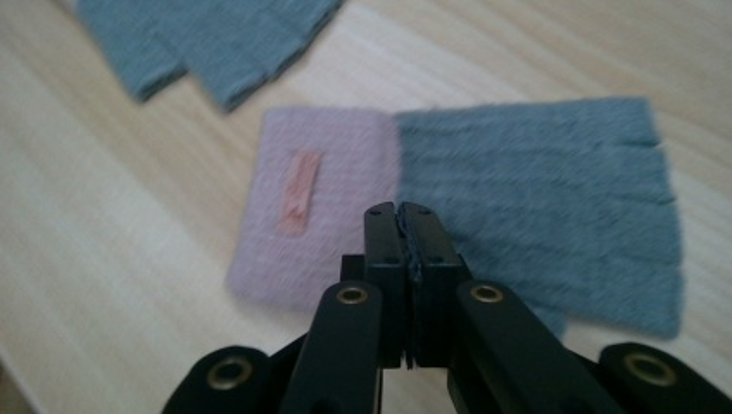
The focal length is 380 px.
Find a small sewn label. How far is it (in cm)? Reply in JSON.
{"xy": [306, 159], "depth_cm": 15.3}
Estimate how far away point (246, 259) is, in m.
0.146
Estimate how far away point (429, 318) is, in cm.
7.5
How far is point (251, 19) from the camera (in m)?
0.174
